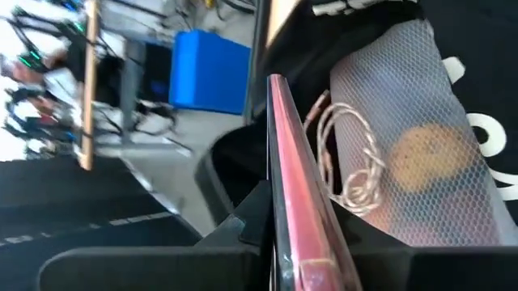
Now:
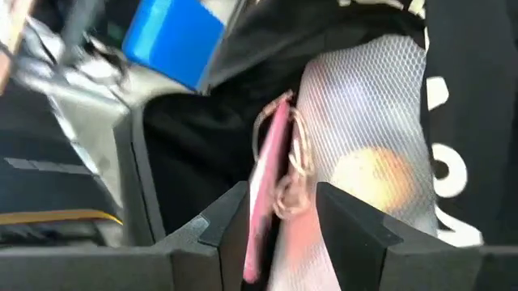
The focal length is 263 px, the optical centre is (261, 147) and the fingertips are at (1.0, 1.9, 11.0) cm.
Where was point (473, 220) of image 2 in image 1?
out of view
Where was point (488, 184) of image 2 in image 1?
out of view
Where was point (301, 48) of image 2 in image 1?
[324, 58]
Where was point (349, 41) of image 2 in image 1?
[365, 36]
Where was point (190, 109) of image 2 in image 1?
[245, 140]
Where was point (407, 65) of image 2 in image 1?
[426, 41]
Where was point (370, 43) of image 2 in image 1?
[385, 34]
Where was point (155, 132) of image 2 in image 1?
[223, 164]
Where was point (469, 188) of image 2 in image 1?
[508, 146]
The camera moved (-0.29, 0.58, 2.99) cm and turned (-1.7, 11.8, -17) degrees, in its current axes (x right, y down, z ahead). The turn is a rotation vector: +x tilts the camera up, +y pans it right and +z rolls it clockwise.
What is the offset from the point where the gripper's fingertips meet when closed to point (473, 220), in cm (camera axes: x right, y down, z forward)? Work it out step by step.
In image 1: out of view, so can't triangulate
Depth ≈ 11.2 cm
Right of the camera ≈ 9.2 cm
Down from the camera ≈ 3.1 cm
Offset = (right, down, depth) - fingertips = (9.2, 3.1, 11.2) - (1.0, 1.9, 11.0) = (8.2, 1.2, 0.2) cm
Between the fingers? no
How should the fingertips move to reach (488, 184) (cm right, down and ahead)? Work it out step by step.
In image 1: out of view, so can't triangulate
Depth ≈ 11.2 cm
Right of the camera = (x - centre x) * depth / focal length = (488 - 261) * 11.2 / 263 = 9.7 cm
Down from the camera = (y - centre y) * depth / focal length = (184 - 147) * 11.2 / 263 = 1.6 cm
Offset = (right, down, depth) - fingertips = (9.7, 1.6, 11.2) - (1.0, 1.9, 11.0) = (8.7, -0.3, 0.2) cm
Between the fingers? no
